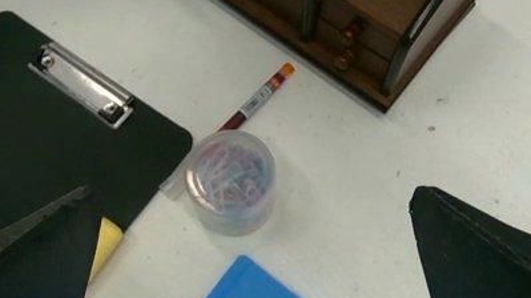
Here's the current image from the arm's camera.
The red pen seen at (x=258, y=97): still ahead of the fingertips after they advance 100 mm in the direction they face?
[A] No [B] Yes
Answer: B
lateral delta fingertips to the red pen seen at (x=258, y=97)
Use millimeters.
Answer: Right: 1 mm
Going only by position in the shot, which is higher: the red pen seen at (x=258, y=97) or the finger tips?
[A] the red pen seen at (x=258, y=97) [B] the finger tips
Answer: A
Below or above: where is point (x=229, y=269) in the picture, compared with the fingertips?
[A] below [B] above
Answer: A
